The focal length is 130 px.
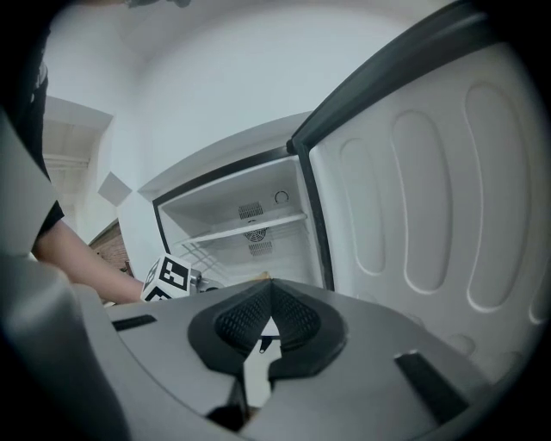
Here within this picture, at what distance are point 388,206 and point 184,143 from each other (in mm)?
796

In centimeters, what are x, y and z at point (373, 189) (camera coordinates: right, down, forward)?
(9.1, -2.6, 10.3)

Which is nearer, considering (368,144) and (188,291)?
(368,144)

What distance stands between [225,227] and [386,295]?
1.635ft

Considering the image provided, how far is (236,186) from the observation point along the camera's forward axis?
1.040 feet

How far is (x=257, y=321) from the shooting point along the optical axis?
3.10 inches

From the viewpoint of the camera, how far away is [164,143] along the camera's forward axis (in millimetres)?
546

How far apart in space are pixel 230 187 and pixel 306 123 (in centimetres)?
23.0

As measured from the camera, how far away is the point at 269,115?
460 millimetres

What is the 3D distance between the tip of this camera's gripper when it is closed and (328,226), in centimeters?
9.7

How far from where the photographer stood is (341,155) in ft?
0.401

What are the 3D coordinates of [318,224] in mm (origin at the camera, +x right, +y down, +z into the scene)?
(61, 10, 178)

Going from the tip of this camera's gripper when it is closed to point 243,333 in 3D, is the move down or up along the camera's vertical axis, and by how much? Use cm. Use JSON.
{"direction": "down", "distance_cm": 1.9}

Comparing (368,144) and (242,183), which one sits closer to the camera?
(368,144)

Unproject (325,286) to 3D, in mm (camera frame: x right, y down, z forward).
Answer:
(85, 116, 196)

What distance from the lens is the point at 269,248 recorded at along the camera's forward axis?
1.568ft

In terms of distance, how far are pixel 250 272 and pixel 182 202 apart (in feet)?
1.200

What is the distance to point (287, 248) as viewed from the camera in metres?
0.468

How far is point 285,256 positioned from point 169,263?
37.4cm

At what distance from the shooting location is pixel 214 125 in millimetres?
495

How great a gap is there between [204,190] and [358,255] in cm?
31.7

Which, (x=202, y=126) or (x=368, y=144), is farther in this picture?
(x=202, y=126)

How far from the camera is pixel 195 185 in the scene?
0.259m

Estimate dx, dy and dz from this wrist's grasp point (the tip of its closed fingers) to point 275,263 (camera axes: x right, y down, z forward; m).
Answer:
(0.007, 0.122, 0.378)

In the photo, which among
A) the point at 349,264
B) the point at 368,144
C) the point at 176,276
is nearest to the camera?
the point at 368,144

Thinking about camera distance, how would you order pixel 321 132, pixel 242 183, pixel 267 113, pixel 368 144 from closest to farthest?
1. pixel 368 144
2. pixel 321 132
3. pixel 242 183
4. pixel 267 113

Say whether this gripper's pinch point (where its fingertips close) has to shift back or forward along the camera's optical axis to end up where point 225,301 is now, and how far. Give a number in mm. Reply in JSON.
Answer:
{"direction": "back", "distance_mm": 41}
